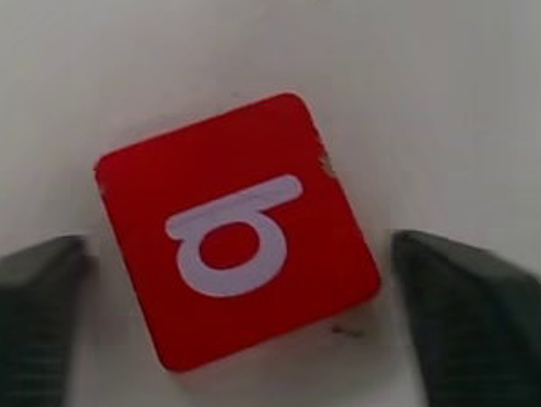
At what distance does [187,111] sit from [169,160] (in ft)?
0.057

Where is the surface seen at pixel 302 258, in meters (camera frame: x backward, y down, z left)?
(-0.097, 0.007, -0.004)

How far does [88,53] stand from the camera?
4.50 inches

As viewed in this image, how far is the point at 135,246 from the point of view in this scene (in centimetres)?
9.5

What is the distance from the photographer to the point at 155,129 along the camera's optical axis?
113 millimetres

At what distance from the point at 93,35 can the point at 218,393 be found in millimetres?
60

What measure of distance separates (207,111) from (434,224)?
0.129 feet

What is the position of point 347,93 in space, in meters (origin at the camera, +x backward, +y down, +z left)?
(-0.117, -0.018, -0.012)

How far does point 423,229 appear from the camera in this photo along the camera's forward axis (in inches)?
4.40

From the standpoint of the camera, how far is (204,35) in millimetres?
117

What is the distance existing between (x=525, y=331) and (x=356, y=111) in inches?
2.06

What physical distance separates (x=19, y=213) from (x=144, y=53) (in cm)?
3.3

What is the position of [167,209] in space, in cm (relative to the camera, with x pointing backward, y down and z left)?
(-9.7, 0.1, 1.4)

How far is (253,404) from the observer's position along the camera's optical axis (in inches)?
4.00

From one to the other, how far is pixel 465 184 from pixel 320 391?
39 millimetres

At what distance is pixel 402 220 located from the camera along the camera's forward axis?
11.2cm

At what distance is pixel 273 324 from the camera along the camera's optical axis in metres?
0.093

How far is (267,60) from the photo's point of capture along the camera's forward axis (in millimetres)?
117
